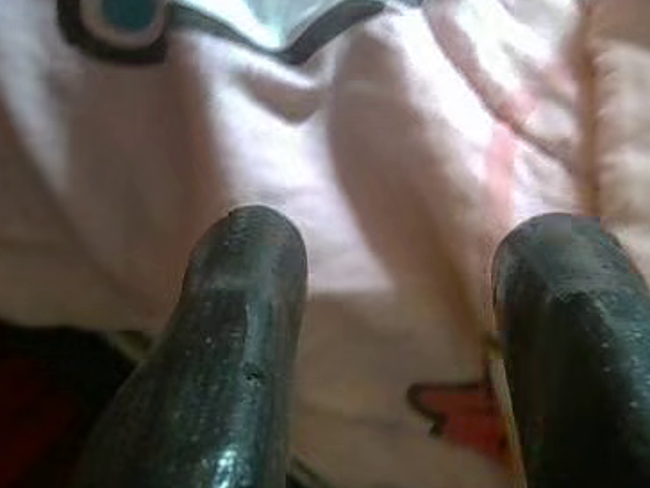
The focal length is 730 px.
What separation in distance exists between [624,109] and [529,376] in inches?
6.51

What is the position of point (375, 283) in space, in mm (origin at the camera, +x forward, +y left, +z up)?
(217, -15, -12)

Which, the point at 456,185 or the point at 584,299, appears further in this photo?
the point at 456,185

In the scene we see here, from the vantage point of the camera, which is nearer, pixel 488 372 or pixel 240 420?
pixel 240 420

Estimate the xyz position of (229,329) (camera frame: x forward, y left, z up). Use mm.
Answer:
(68, 9, -8)

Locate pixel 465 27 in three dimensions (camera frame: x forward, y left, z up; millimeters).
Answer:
(248, -49, 76)

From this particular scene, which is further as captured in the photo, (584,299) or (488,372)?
(488,372)

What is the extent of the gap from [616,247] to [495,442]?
154mm

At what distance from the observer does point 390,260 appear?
0.716 feet

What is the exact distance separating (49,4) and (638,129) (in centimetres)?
21.0

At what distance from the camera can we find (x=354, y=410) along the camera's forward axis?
0.771ft

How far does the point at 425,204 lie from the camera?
0.714ft

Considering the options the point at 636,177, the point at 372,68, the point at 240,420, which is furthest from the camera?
the point at 372,68

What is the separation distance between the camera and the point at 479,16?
252 millimetres

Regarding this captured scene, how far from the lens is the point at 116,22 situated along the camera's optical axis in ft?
0.822

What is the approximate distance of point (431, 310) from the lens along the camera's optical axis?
21.6 centimetres

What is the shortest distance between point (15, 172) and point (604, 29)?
215 millimetres

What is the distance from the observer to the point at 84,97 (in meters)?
0.249

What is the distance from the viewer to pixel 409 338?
219mm

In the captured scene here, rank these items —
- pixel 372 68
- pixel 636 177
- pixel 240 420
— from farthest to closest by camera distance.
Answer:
1. pixel 372 68
2. pixel 636 177
3. pixel 240 420

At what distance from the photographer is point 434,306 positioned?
21.5 centimetres

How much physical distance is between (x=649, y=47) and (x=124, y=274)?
0.193 m

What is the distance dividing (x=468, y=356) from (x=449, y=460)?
44mm
